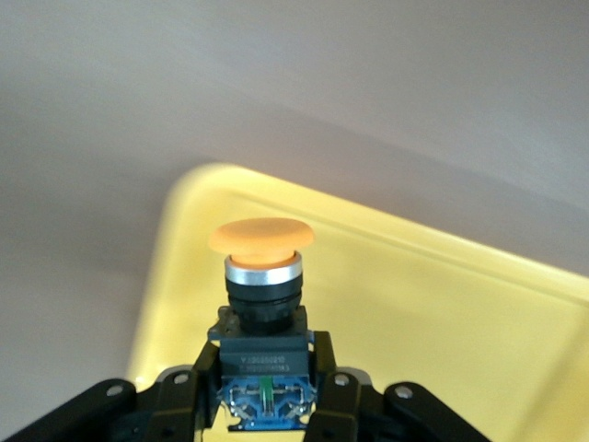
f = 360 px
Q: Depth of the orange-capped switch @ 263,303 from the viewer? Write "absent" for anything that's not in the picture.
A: ~5.1 inches
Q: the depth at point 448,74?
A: ~8.5 inches
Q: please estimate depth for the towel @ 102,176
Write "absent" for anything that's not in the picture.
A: absent
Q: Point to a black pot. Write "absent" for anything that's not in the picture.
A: absent
